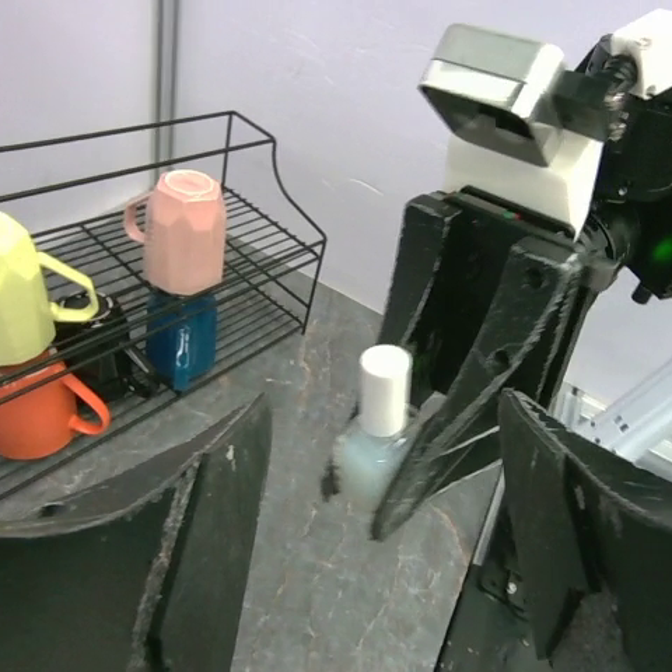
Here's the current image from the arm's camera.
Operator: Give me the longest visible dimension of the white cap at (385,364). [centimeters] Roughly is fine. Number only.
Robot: 3
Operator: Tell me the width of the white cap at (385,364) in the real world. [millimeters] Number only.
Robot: 16
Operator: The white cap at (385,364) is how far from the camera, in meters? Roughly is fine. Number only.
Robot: 0.18
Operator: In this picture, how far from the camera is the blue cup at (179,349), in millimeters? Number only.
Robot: 612
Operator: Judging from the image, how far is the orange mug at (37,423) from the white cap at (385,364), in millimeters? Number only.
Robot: 476
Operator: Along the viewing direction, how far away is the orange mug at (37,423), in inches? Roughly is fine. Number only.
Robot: 20
